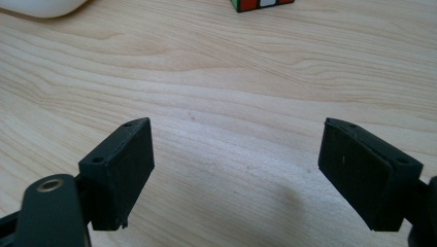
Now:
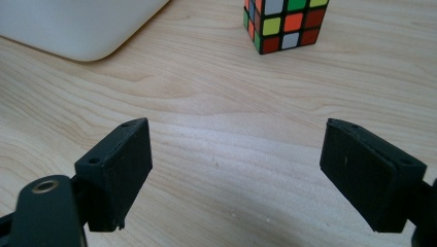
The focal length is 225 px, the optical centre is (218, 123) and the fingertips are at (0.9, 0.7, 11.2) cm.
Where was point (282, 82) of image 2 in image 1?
[261, 39]
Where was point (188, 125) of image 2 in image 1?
[161, 80]
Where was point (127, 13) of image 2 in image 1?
out of view
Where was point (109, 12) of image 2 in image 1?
out of view
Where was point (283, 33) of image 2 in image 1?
out of view
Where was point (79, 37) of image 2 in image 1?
out of view
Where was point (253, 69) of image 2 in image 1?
[230, 26]
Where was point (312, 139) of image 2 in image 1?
[292, 91]
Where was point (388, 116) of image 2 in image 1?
[365, 69]
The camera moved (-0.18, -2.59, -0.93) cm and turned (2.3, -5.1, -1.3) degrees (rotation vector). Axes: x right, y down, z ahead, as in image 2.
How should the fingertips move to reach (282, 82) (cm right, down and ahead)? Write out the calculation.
Same point in image 1: (261, 39)
Lens distortion: small
Corrected for the turn = (261, 39) rotated by (-2.3, 5.1, 1.3) degrees = (283, 49)
Shift in y = 49 - 82 = -33 px
Pixels from centre = 49 - 123 = -74 px
Depth = (focal length × move down - pixels from centre × move ahead) / shift = (225 × (-2.59) - (-74) × (-0.93)) / (-33) = (-582.75 - 68.82) / (-33) = -651.57 / (-33) = 19.7 cm
Right of the camera = (x - centre x) × depth / focal length = (282 - 218) × 19.7 / 225 = 5.6 cm
Down from the camera = (y - centre y) × depth / focal length = (82 - 123) × 19.7 / 225 = -3.6 cm
From the fingertips = (right, down, depth) - fingertips = (5.6, -3.6, 19.7) - (0.9, 0.7, 11.2) = (4.7, -4.3, 8.5) cm
Between the fingers? no
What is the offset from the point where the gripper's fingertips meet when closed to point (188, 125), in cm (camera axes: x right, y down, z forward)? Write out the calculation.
Same point in image 1: (161, 80)
Lens distortion: small
Corrected for the turn = (161, 80) rotated by (-2.3, 5.1, 1.3) degrees = (183, 89)
Shift in y = 89 - 125 = -36 px
Pixels from centre = 89 - 123 = -34 px
Depth = (focal length × move down - pixels from centre × move ahead) / shift = (225 × (-2.59) - (-34) × (-0.93)) / (-36) = (-582.75 - 31.62) / (-36) = -614.37 / (-36) = 17.1 cm
Right of the camera = (x - centre x) × depth / focal length = (188 - 218) × 17.1 / 225 = -2.3 cm
Down from the camera = (y - centre y) × depth / focal length = (125 - 123) × 17.1 / 225 = 0.2 cm
From the fingertips = (right, down, depth) - fingertips = (-2.3, 0.2, 17.1) - (0.9, 0.7, 11.2) = (-3.2, -0.5, 5.9) cm
Between the fingers? no
